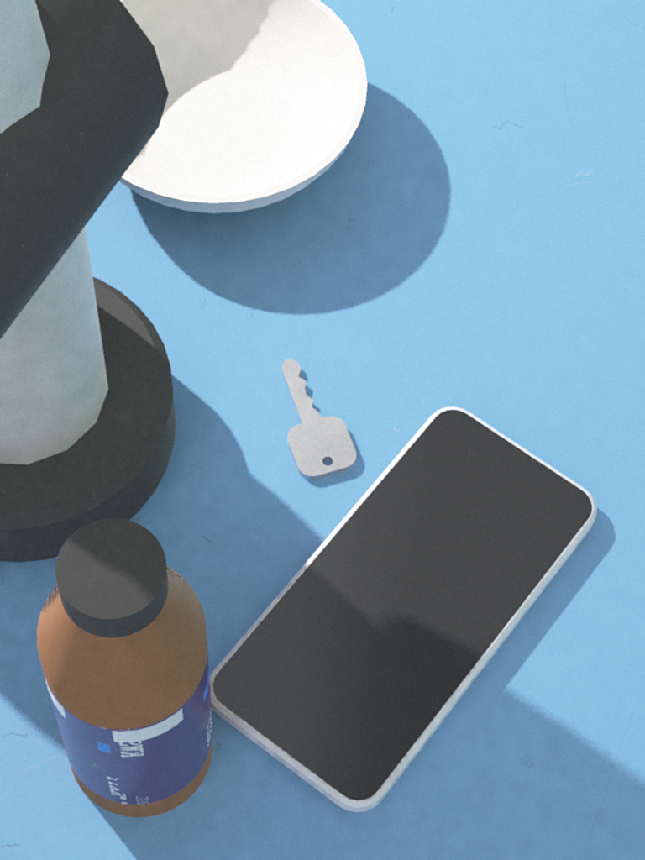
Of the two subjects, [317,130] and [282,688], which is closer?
[282,688]

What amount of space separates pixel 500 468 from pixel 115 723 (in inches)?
8.02

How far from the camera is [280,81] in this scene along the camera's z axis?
73.9 cm

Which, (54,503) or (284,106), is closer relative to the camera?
(54,503)

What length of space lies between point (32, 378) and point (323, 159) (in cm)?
17.4

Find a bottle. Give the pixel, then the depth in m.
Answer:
(128, 670), 0.489 m

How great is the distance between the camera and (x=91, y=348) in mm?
588

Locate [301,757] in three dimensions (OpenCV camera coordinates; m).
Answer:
(-0.007, 0.112, 0.592)

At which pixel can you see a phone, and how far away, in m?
(401, 608), 0.620 m

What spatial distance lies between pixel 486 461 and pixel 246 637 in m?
0.11

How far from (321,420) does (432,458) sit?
0.150 feet

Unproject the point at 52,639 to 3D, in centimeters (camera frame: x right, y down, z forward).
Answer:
(-7.7, 6.0, 49.6)

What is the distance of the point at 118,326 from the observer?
64.2 cm

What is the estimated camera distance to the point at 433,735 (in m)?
0.61

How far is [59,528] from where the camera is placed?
61.2 cm

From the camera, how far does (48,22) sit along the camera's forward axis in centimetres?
48.2

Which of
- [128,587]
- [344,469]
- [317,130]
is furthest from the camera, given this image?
[317,130]

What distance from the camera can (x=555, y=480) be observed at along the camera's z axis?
0.65 meters

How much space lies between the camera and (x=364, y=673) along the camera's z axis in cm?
60.8
